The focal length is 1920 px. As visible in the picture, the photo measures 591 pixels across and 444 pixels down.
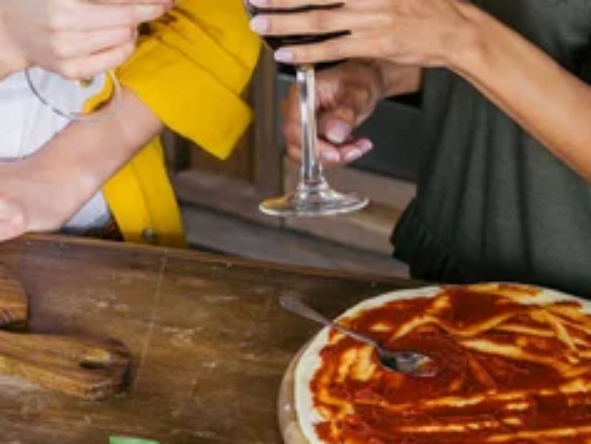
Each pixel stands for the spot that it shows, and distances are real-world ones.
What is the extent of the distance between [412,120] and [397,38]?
5.51ft

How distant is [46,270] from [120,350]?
17 cm

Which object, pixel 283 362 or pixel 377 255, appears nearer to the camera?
pixel 283 362

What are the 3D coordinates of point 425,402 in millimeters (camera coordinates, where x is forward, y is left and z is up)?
(1653, -111, -155)

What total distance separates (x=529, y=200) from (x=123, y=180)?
1.44ft

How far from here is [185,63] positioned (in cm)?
203

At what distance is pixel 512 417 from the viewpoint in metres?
1.64

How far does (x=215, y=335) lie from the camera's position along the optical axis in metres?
1.76

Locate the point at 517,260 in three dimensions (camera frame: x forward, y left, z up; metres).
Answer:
(2.05, -0.23, -0.04)

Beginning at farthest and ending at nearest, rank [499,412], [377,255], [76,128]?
[377,255], [76,128], [499,412]

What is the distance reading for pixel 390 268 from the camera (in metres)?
3.58

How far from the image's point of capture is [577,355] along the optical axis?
5.57 ft

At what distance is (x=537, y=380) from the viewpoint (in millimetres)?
1673

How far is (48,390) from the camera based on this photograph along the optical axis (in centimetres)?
169

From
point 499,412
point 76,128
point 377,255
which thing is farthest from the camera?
point 377,255

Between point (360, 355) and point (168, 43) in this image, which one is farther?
point (168, 43)

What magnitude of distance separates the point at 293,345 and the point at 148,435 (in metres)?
0.18

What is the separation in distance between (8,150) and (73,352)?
16.4 inches

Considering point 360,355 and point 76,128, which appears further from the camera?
point 76,128

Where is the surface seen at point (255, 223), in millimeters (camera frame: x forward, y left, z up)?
(3689, 77, -2)

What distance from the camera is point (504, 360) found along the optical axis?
170 cm

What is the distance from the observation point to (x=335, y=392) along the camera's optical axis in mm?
1641

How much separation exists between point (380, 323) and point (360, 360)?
65 mm
